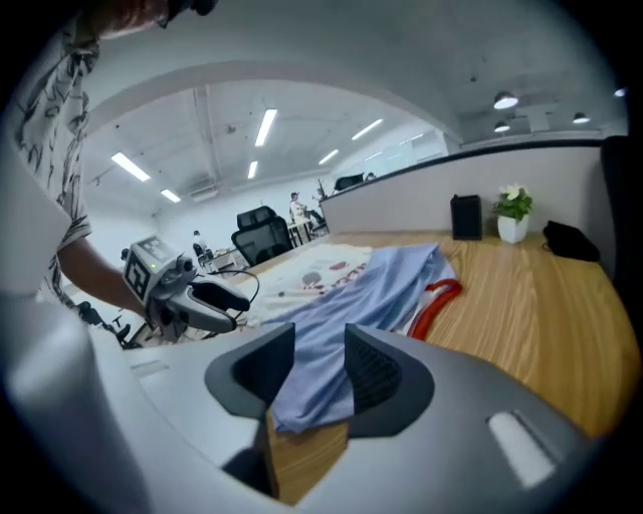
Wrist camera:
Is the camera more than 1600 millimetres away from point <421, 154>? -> yes
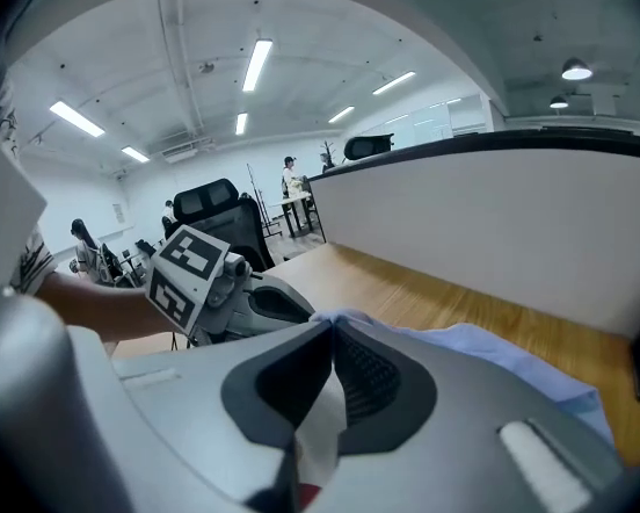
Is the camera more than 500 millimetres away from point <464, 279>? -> no
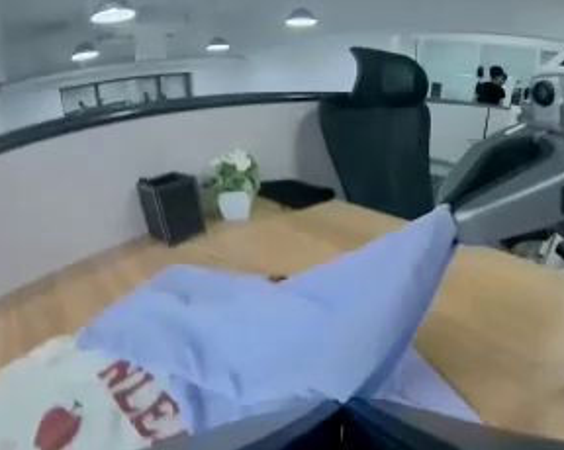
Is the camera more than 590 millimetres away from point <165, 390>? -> no
